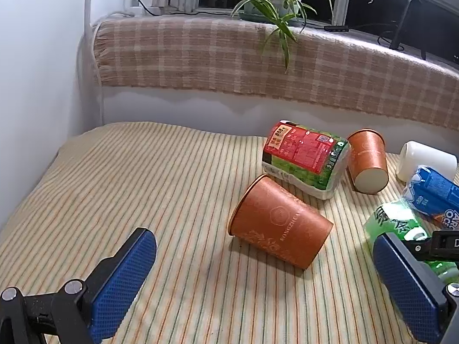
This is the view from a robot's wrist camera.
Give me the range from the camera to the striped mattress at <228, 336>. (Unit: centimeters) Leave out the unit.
17.5
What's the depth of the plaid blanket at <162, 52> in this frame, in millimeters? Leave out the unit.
429
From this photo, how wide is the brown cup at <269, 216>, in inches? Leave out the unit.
2.2
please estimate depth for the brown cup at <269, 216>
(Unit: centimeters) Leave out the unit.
22.7
